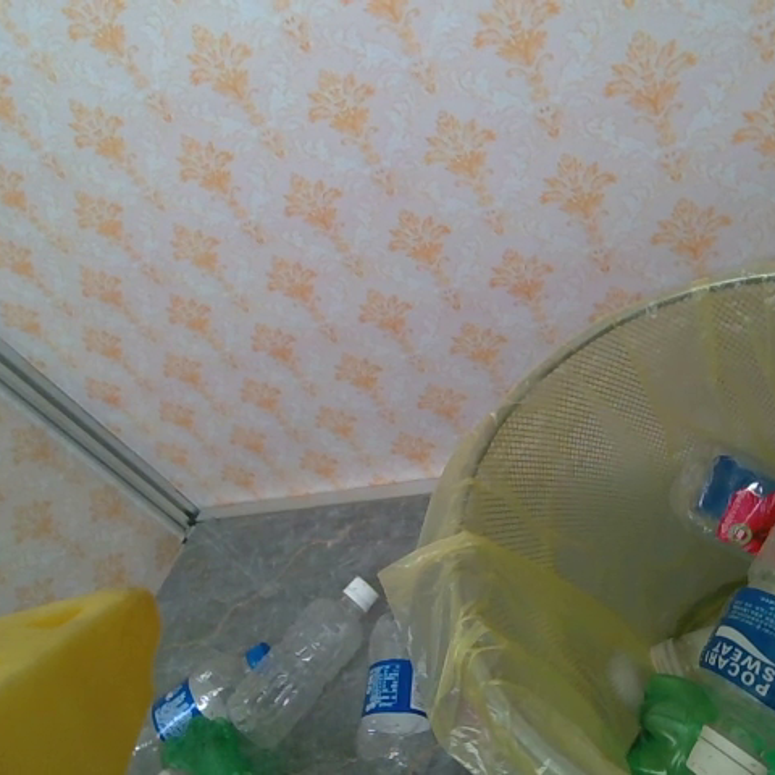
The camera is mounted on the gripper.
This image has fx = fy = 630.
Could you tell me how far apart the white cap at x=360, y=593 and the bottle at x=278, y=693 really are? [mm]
112

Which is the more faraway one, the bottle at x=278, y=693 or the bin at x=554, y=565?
bottle

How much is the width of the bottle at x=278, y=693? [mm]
61

